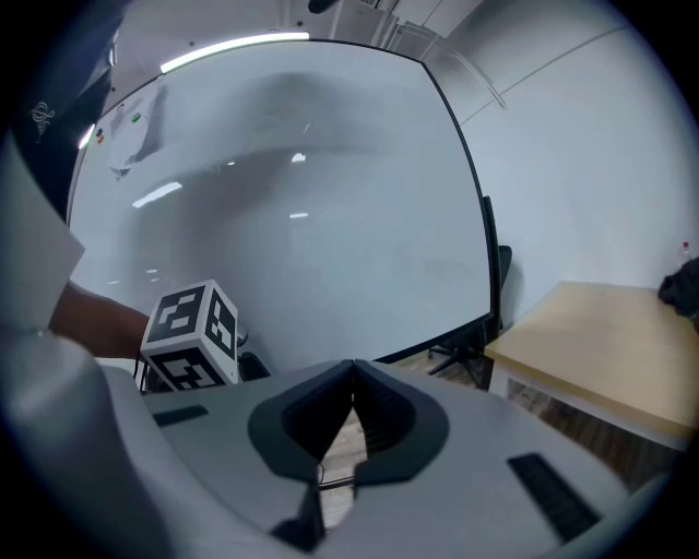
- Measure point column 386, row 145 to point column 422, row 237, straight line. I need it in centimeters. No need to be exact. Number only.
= 20
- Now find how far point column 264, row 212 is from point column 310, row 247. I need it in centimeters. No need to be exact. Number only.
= 9
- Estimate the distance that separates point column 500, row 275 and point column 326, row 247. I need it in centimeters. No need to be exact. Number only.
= 46
